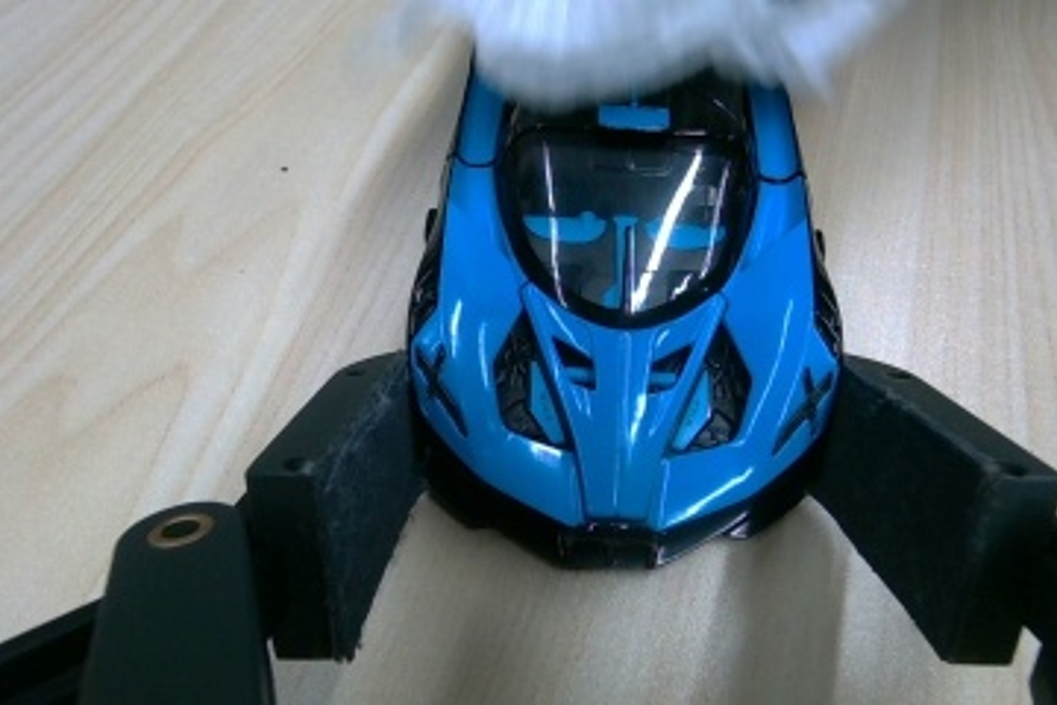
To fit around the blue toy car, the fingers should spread 6 cm.
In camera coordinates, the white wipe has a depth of 10 cm.
